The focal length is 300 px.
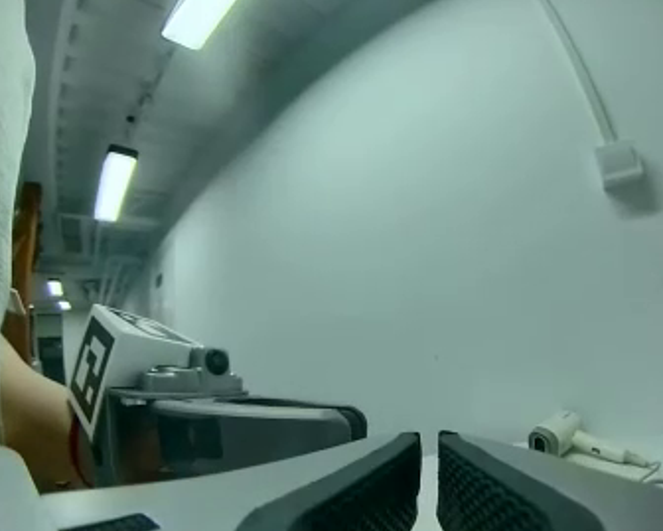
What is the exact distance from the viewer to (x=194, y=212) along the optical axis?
7.175 feet

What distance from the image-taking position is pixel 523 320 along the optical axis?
545 millimetres

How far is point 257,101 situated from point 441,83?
47.96 inches

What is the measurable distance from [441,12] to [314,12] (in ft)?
2.484

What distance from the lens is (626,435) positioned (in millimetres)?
344

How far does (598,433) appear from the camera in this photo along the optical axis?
0.389 meters

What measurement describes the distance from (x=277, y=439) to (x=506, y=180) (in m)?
0.696

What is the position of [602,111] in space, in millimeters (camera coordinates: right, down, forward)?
(554, -354, 425)

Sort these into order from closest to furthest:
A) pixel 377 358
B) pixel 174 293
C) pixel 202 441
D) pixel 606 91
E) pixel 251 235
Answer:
pixel 202 441 → pixel 606 91 → pixel 377 358 → pixel 251 235 → pixel 174 293

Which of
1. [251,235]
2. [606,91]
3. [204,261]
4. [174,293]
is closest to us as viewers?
[606,91]

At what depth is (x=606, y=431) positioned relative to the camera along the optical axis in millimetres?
377

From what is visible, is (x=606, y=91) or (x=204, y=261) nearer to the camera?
(x=606, y=91)

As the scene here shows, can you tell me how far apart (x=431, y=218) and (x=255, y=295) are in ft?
3.053

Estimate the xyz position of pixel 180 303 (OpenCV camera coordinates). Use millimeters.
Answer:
(-1172, 274, 2319)

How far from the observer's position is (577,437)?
0.378 metres

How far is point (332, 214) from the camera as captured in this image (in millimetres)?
1047

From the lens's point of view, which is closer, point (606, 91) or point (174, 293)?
point (606, 91)

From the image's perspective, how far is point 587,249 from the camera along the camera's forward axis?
1.485ft

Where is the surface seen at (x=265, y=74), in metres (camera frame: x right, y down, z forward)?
(-0.433, -1.093, 1.630)

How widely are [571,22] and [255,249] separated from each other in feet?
4.715

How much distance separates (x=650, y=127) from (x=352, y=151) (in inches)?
34.20

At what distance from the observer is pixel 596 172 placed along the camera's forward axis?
0.441 metres

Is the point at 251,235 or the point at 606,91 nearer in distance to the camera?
the point at 606,91
